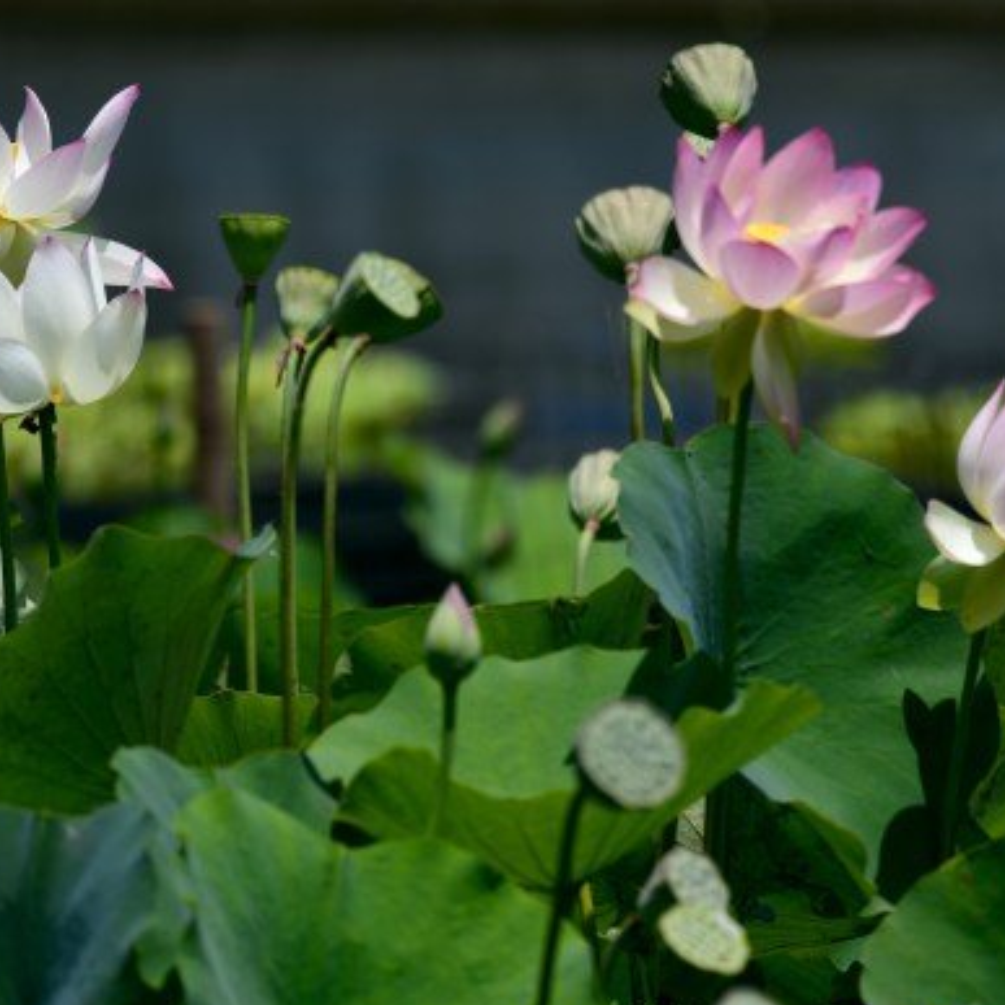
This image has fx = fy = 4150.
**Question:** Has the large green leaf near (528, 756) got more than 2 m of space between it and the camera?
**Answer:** Yep

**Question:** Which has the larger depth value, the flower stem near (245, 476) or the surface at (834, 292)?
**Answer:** flower stem near (245, 476)

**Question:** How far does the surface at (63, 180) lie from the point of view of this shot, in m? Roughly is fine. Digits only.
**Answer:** 2.9

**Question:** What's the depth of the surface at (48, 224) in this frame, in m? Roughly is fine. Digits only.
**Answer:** 3.0

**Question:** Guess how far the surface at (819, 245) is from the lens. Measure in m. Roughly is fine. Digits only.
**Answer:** 2.6

